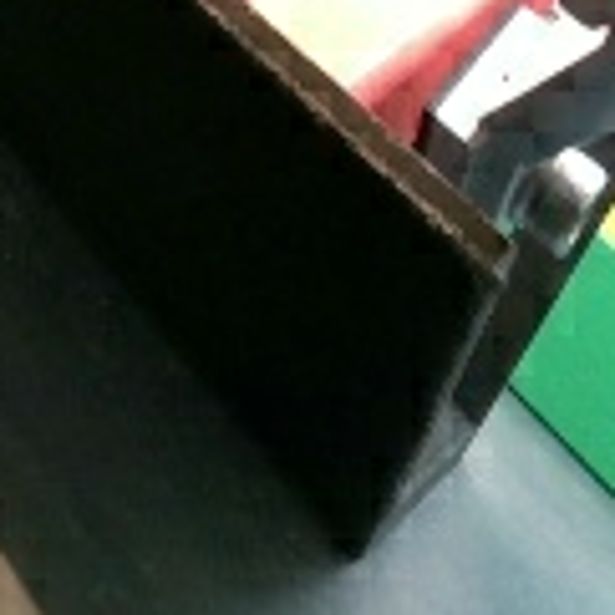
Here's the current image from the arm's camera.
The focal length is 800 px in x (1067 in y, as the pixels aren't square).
Measured from the camera, the spot at x=266, y=312 is 9.9 centimetres away.
Looking through the camera, the spot at x=515, y=470 is about 20.8 centimetres away.
The distance between the lens and the spot at x=571, y=393 is 28.2 centimetres.
